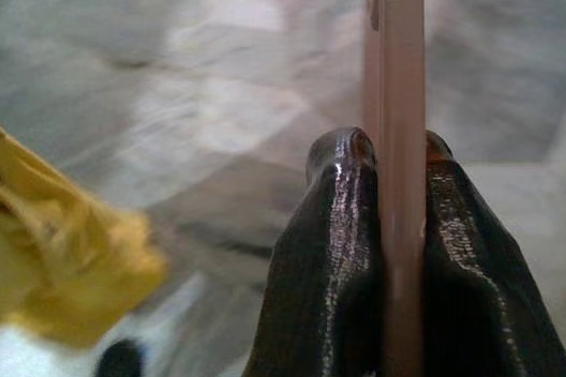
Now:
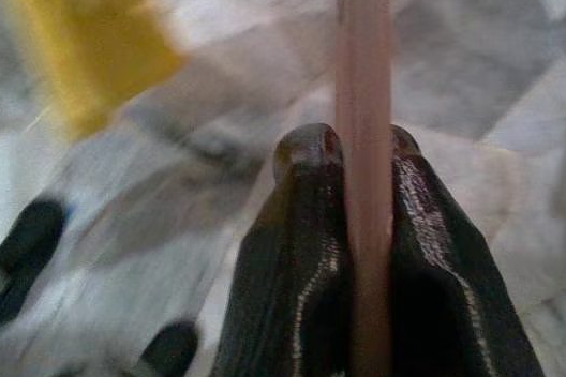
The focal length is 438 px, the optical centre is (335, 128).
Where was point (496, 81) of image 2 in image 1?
[544, 93]
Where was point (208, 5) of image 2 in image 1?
[231, 97]
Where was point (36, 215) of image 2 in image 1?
[114, 368]
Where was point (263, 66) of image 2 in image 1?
[301, 144]
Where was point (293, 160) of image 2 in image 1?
on the gripper
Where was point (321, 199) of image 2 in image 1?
on the gripper
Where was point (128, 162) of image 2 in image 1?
[192, 283]
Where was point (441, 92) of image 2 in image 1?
[490, 120]
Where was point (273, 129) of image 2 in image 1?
hidden
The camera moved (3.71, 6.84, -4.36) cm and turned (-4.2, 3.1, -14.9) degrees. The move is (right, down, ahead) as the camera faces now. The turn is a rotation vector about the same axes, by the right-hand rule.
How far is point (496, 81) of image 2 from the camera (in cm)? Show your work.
Same point in image 1: (544, 93)
Lens distortion: small
Corrected for the turn = (544, 93) rotated by (4.2, -3.1, 14.9) degrees = (523, 113)
Parallax in y = 113 - 81 = 32 px
Pixels from centre = 113 - 128 = -15 px
Depth = (focal length × move down - pixels from centre × move ahead) / parallax = (438 × 6.84 - (-15) × (-4.36)) / 32 = (2995.92 - 65.4) / 32 = 2930.52 / 32 = 91.6 cm
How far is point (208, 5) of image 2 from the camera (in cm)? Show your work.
Same point in image 1: (231, 97)
Lens distortion: small
Corrected for the turn = (231, 97) rotated by (4.2, -3.1, 14.9) degrees = (221, 35)
Parallax in y = 35 - 5 = 30 px
Pixels from centre = 35 - 128 = -93 px
Depth = (focal length × move down - pixels from centre × move ahead) / parallax = (438 × 6.84 - (-93) × (-4.36)) / 30 = (2995.92 - 405.48) / 30 = 2590.44 / 30 = 86.3 cm
